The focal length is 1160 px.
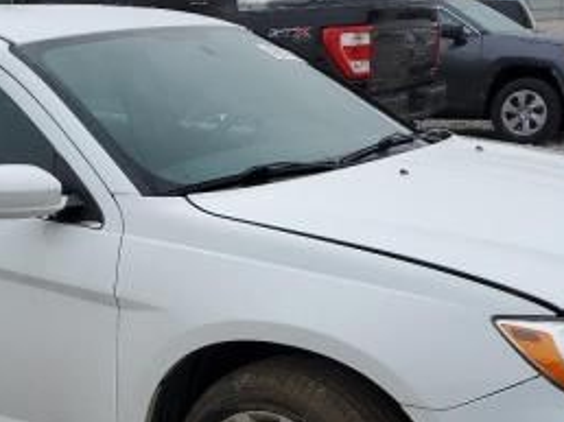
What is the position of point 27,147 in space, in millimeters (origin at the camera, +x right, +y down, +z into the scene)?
(-736, -183, 3337)

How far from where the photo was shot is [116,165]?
3201 millimetres

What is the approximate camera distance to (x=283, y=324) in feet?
9.10

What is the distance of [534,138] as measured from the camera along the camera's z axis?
39.3 ft

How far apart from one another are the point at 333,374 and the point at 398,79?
21.6ft

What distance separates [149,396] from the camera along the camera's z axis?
9.98ft

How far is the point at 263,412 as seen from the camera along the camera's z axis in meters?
2.85

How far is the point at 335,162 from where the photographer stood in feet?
11.5

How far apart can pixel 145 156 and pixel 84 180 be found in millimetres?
192

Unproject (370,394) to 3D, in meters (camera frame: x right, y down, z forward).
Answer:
(0.21, 0.43, 2.73)

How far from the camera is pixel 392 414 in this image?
8.89ft

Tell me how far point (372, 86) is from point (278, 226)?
606 centimetres

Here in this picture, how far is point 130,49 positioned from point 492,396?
5.91 feet

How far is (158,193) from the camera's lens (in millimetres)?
3123

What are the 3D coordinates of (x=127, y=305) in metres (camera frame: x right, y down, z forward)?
(-0.41, 0.25, 3.04)

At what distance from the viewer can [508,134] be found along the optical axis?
12.1 meters
